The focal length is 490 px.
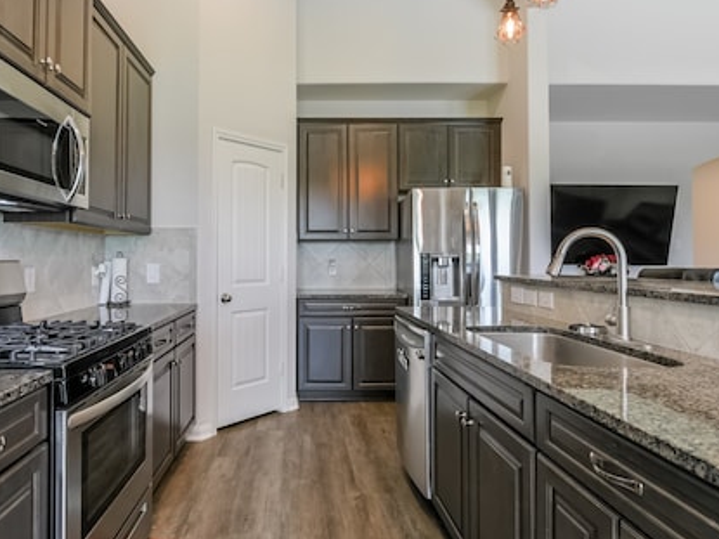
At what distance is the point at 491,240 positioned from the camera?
13.7 feet

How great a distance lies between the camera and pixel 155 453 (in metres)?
2.30

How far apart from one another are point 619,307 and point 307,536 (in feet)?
5.19

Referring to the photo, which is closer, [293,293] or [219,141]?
[219,141]

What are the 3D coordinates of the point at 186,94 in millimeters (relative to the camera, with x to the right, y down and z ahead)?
(-1204, -1214, 3208)

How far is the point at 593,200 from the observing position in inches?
206

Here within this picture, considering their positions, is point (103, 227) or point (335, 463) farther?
point (335, 463)

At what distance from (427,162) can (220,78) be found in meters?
2.09

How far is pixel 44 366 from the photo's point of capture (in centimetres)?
123

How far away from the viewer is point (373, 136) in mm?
4570

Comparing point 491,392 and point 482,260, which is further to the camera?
point 482,260

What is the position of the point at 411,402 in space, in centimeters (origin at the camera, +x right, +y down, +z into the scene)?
(25, 67, 256)

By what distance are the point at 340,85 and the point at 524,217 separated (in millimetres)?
1992

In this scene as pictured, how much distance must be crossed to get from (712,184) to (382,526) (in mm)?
7914

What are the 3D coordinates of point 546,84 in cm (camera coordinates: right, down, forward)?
(151, -153, 417)

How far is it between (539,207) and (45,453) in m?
3.85

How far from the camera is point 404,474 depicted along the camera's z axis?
2.85 m

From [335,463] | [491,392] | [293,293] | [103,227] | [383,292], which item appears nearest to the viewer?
[491,392]

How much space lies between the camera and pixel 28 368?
1228 mm

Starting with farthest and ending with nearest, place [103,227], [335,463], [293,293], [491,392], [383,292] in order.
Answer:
1. [383,292]
2. [293,293]
3. [335,463]
4. [103,227]
5. [491,392]

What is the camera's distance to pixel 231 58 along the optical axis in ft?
11.2

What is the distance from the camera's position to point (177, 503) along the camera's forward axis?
240 cm

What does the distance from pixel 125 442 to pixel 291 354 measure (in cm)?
221
